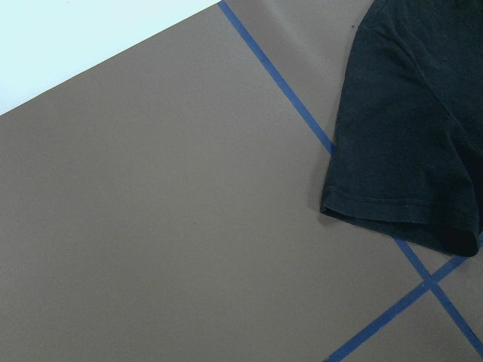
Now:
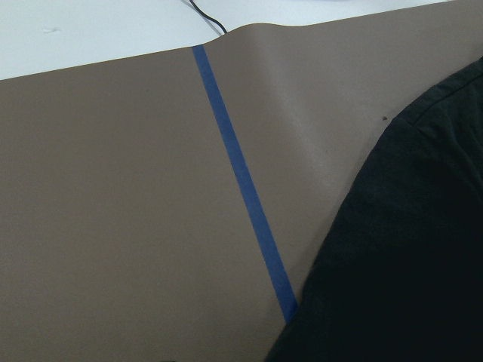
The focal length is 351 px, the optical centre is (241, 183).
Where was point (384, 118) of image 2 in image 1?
[352, 26]
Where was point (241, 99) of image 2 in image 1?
[264, 36]
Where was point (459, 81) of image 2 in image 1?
out of view
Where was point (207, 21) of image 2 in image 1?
out of view
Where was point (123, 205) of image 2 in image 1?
[224, 120]
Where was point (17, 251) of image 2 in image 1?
[180, 160]
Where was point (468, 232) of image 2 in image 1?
[410, 85]
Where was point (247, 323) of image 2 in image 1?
[312, 160]
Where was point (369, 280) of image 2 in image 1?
[365, 123]
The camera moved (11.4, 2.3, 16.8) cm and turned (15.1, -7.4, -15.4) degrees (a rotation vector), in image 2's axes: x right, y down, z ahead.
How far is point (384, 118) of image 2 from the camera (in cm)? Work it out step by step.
Match in image 1: (352, 26)
Lens distortion: small
With the camera's turn undone = (352, 26) rotated by (-15.1, 7.4, 15.4) degrees = (420, 161)
Parallax in y = 161 - 118 = 43 px
Pixels from centre = 161 - 183 = -22 px
Depth = (focal length * move down - pixels from centre * move ahead) / parallax = (351 * 2.3 - (-22) * 16.8) / 43 = (807.3 - (-369.6)) / 43 = 1176.9 / 43 = 27.4 cm
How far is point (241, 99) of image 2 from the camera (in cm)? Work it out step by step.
Match in image 1: (264, 36)
Lens distortion: small
With the camera's turn undone = (264, 36) rotated by (-15.1, 7.4, 15.4) degrees = (332, 150)
Parallax in x = 332 - 241 = 91 px
Pixels from centre = 332 - 241 = 91 px
Depth = (focal length * move right - pixels from centre * move ahead) / parallax = (351 * 11.4 - 91 * 16.8) / 91 = (4001.4 - 1528.8) / 91 = 2472.6 / 91 = 27.2 cm
